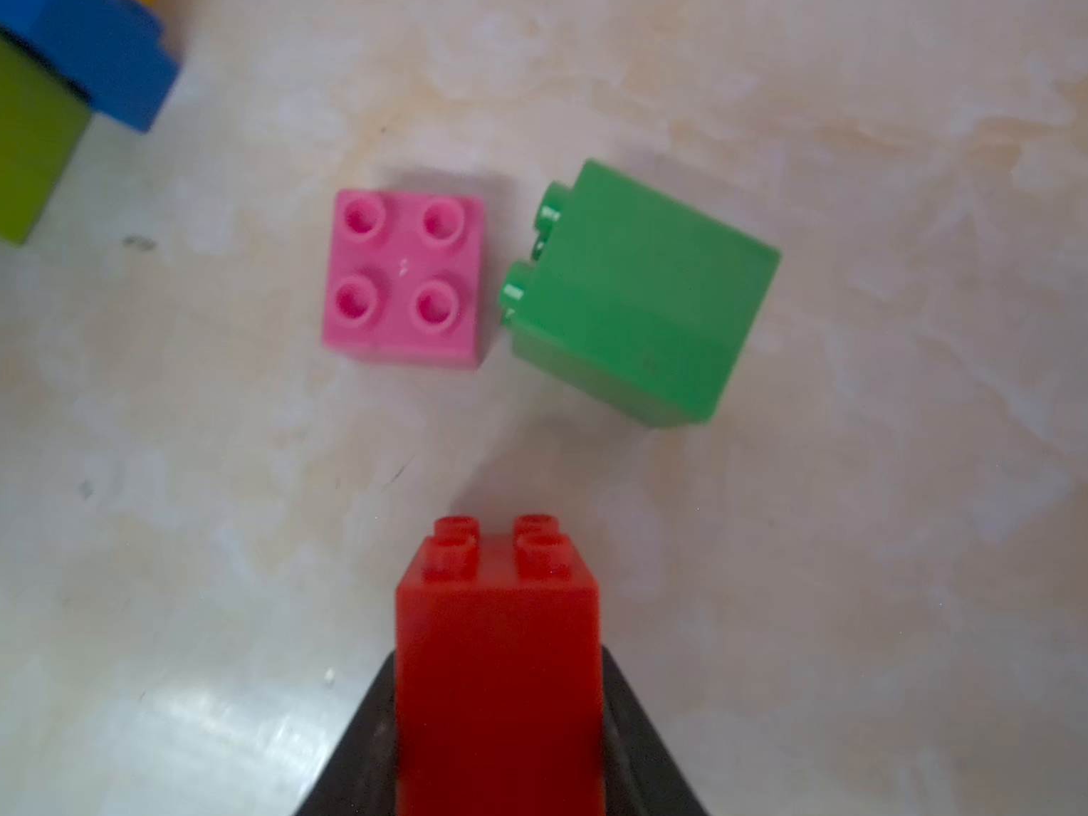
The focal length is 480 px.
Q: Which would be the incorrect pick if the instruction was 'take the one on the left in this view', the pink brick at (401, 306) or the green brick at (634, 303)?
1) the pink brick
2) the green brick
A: 2) the green brick
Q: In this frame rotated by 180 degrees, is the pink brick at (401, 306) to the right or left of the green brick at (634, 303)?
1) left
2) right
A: 2) right
